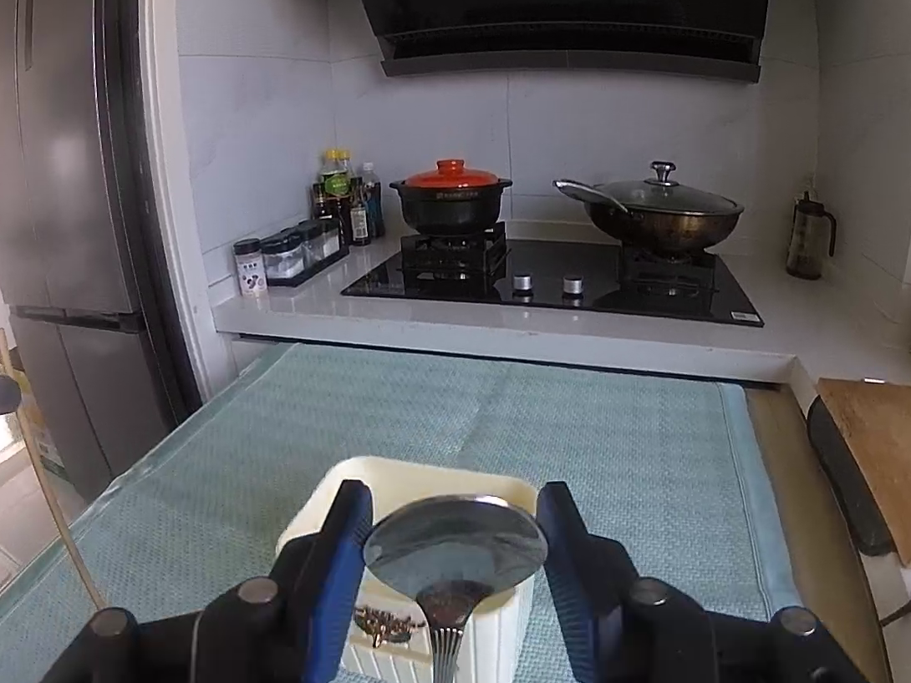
Prompt: Check whether the red-lidded pot seen at x=452, y=199 measures more than 10 centimeters from side to side.
Response: yep

Prompt: how far away is the red-lidded pot seen at x=452, y=199 from the camera in this shot
Measure in cm.
Response: 94.6 centimeters

